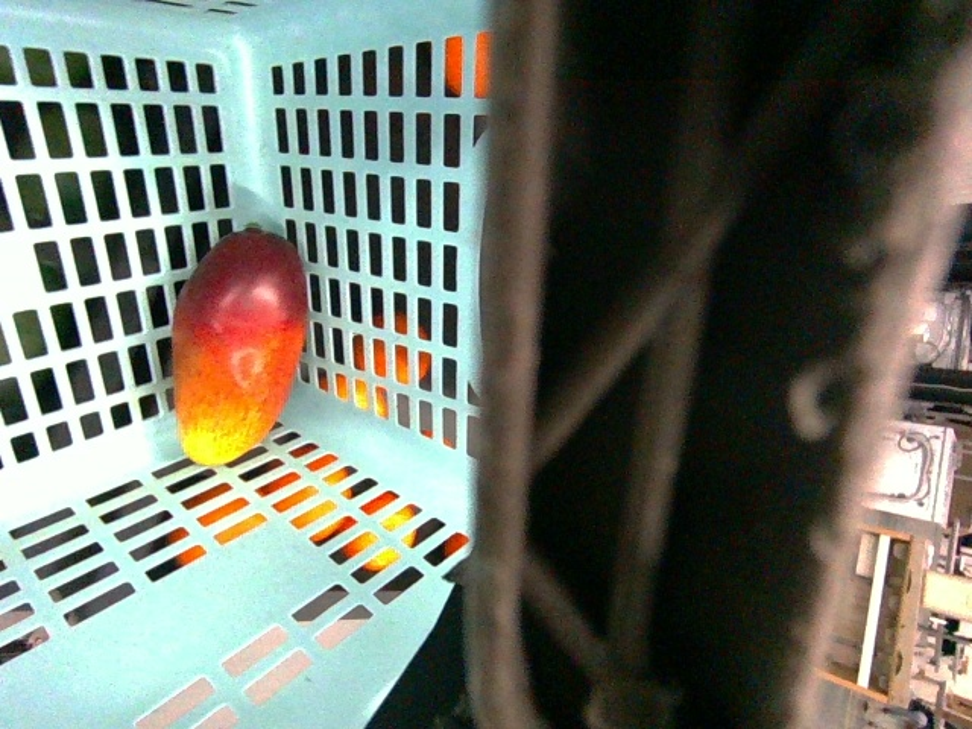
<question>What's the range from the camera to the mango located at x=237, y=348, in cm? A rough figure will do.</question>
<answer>The mango located at x=237, y=348 lies at roughly 28cm from the camera.</answer>
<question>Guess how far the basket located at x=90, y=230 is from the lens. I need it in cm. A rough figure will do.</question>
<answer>The camera is separated from the basket located at x=90, y=230 by 25cm.</answer>
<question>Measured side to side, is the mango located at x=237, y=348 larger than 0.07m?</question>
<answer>Nope</answer>
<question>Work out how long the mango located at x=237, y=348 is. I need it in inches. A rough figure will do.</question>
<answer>The real-world length of the mango located at x=237, y=348 comes to approximately 4in.</answer>
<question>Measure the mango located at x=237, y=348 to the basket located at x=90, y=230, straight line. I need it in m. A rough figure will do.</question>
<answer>The distance separating the mango located at x=237, y=348 and the basket located at x=90, y=230 is roughly 0.08m.</answer>
